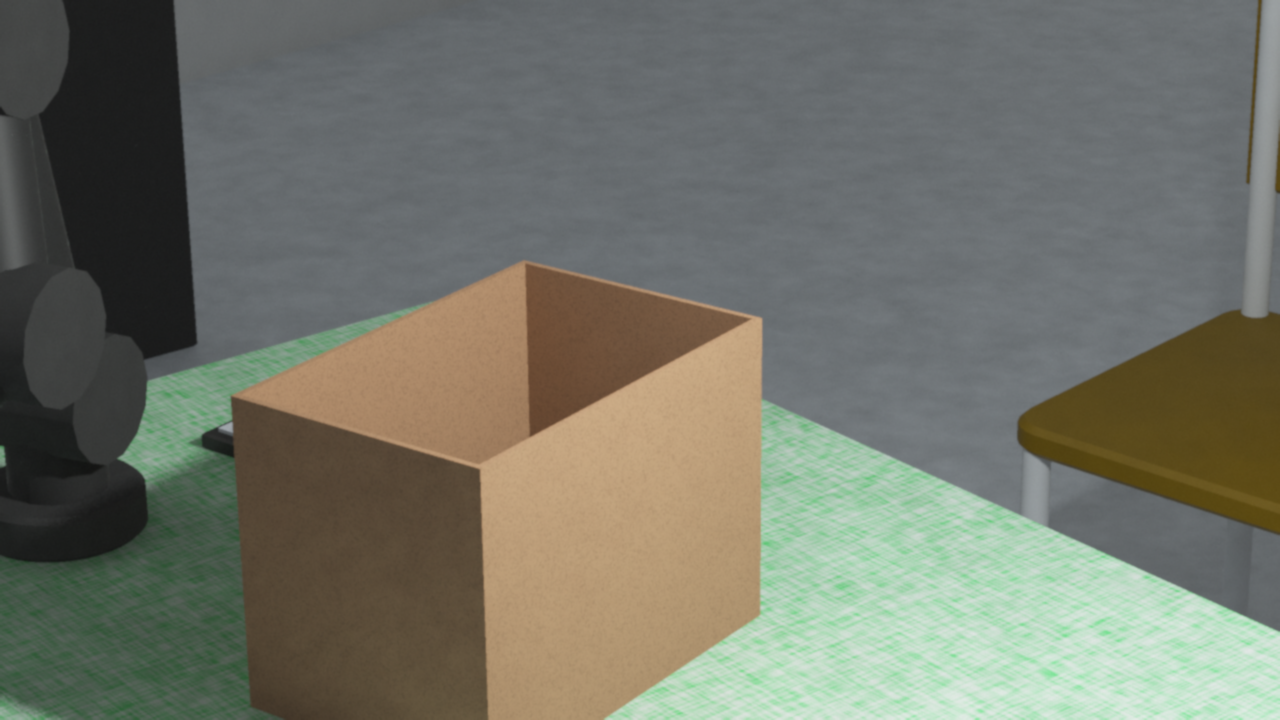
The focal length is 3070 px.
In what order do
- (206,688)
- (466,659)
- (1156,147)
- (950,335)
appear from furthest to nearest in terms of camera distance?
(1156,147)
(950,335)
(206,688)
(466,659)

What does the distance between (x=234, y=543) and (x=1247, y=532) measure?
1387mm

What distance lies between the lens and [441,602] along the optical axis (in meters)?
1.871

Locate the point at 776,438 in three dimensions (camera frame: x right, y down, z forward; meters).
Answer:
(0.107, 0.062, 2.409)

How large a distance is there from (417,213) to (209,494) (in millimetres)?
2605

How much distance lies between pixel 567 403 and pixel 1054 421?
34.58 inches

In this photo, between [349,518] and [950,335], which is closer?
[349,518]

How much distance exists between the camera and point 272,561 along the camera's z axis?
1951 millimetres

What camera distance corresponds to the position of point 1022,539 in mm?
2233

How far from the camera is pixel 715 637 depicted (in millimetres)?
2080

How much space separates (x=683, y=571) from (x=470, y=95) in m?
3.542

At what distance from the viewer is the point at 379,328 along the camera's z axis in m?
2.031

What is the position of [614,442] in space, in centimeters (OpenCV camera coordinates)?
(-1.6, 5.2, 192.8)

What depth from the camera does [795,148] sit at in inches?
204.58

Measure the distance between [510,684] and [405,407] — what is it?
25.6 centimetres

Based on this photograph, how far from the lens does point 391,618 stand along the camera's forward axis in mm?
1902

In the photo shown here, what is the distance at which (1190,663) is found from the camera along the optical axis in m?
2.050

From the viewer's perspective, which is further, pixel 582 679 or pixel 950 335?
pixel 950 335

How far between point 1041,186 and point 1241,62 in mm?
832

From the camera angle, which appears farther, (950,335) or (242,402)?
(950,335)

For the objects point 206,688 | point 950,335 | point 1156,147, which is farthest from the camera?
point 1156,147

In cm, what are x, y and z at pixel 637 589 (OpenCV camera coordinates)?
(-0.2, 14.8, 198.7)

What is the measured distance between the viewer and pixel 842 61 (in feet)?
18.624
